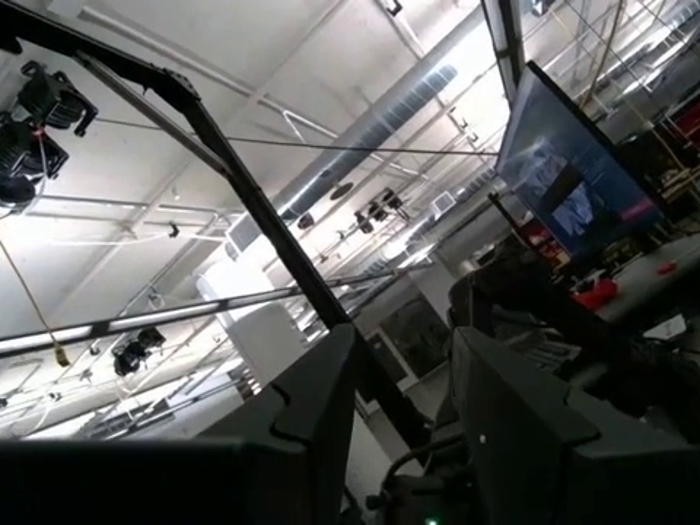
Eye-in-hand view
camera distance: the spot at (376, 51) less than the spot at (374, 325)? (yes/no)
Yes.
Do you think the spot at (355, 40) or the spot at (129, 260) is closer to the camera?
spot at (355, 40)
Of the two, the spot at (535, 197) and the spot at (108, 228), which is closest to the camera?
spot at (535, 197)
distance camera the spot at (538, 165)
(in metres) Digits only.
1.27
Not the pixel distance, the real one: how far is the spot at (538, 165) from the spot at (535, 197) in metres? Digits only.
0.19
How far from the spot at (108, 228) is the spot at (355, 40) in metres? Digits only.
2.32
